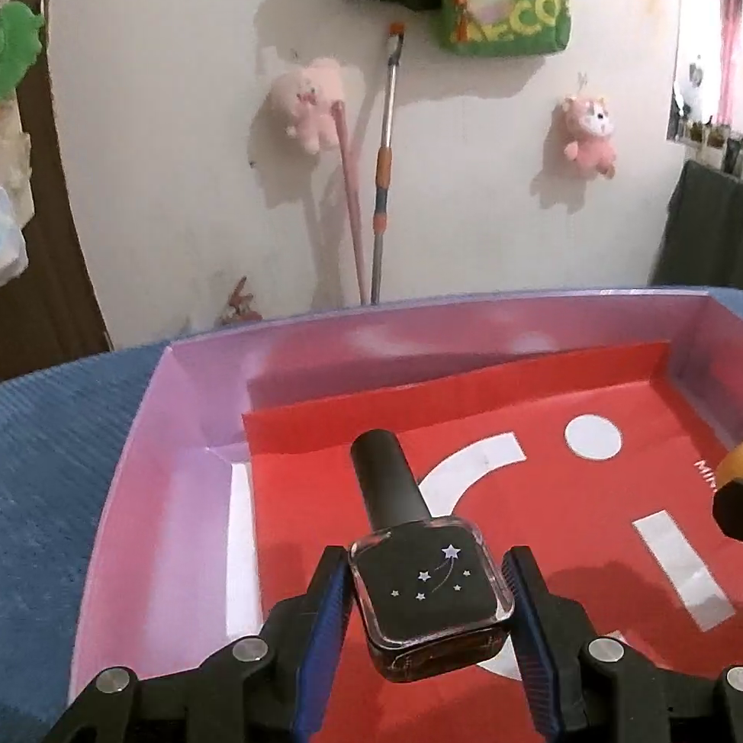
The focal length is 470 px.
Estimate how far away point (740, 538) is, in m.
0.116
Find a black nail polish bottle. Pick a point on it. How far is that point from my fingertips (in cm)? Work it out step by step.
Where the fingertips would meet: pixel (423, 563), depth ≈ 13.1 cm
Black nail polish bottle: pixel (435, 598), depth ≈ 9.7 cm
Ahead = object depth - fingertip depth = 9.7 - 13.1 = -3.4 cm
Right of the fingertips ≈ 0.3 cm
Down from the fingertips ≈ -0.1 cm
Straight-line distance = sqrt(ahead^2 + right^2 + down^2) = sqrt((-3.4)^2 + 0.3^2 + (-0.1)^2) = 3.4 cm
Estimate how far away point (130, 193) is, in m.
0.936
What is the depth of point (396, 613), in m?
0.093
